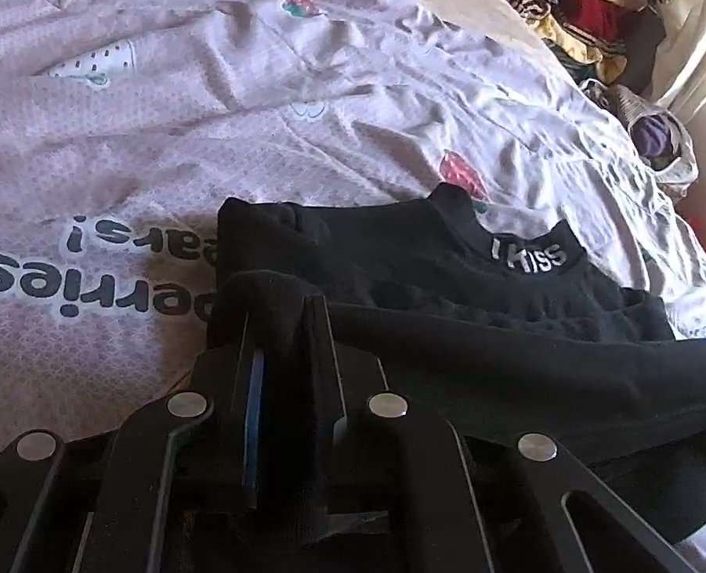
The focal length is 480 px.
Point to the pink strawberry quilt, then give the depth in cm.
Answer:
[7, 135], 18.5 cm

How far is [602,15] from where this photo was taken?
1.427 meters

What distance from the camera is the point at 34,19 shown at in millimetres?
240

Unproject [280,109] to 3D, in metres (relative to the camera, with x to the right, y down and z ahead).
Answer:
(-0.047, -0.117, 0.302)

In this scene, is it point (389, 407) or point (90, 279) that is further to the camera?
point (90, 279)

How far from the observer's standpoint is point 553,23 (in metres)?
1.412

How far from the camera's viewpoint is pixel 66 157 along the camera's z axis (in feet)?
0.658

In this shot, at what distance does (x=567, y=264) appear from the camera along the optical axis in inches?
14.12

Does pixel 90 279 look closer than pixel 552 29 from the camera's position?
Yes

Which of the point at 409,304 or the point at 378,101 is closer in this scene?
the point at 409,304

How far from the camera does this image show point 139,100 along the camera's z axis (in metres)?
0.245

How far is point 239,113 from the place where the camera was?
11.18 inches

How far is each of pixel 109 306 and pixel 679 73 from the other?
2.002m

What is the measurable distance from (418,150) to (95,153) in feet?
0.745

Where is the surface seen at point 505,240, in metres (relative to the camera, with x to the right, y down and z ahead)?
(0.106, -0.028, 0.323)

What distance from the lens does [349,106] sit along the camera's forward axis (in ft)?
1.146

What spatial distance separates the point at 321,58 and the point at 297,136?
0.131 meters

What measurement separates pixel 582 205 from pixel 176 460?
19.63 inches
